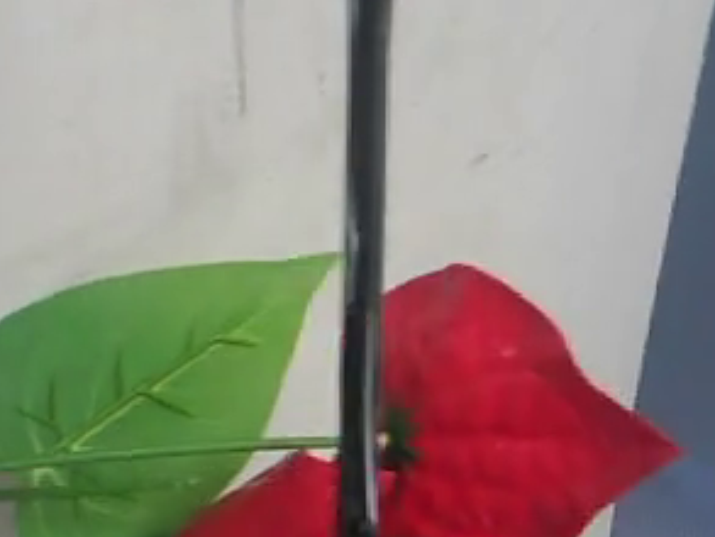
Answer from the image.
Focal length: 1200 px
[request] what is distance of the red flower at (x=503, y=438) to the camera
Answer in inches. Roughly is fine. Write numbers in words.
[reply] eleven inches
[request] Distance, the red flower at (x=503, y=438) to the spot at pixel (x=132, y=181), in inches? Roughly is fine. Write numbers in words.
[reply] five inches
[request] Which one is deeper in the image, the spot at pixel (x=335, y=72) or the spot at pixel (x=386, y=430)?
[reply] the spot at pixel (x=335, y=72)
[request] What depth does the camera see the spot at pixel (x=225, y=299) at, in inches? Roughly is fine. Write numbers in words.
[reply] thirteen inches
